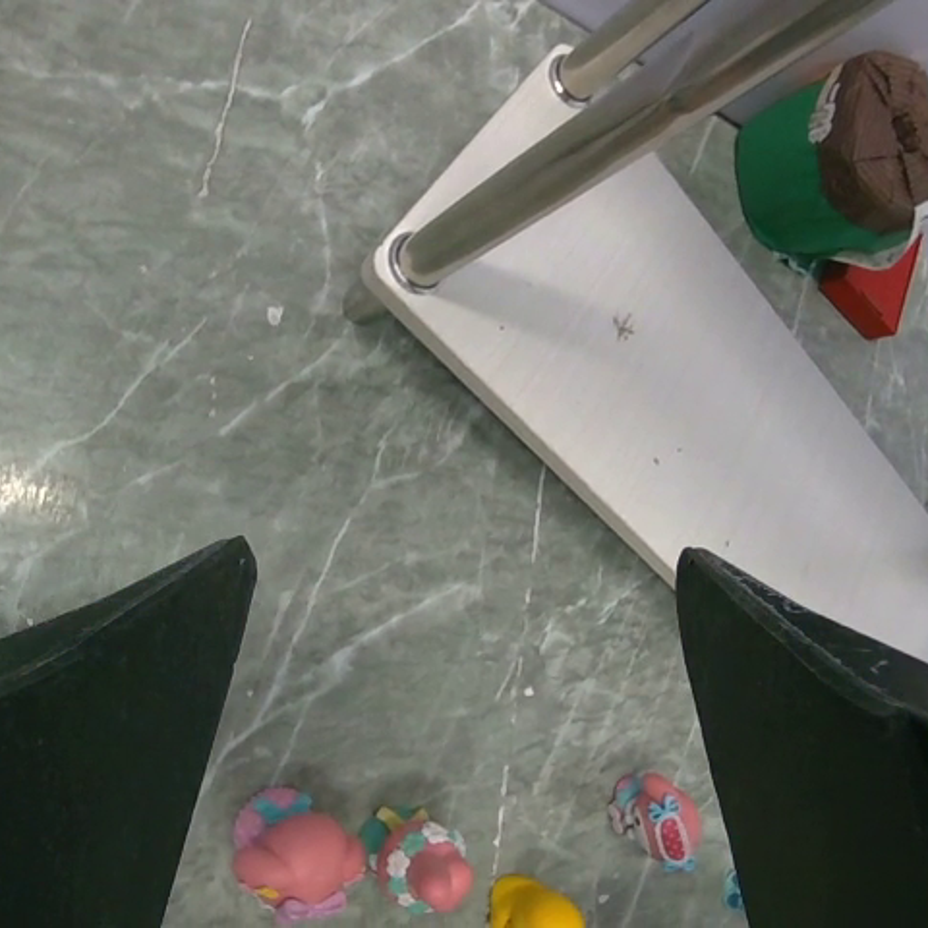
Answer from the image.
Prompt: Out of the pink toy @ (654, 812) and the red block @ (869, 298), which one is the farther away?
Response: red block

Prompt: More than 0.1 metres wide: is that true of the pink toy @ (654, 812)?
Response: no

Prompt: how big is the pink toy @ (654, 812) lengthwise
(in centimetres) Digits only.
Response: 6.0

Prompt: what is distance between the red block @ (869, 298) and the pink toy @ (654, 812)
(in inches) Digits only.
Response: 18.1

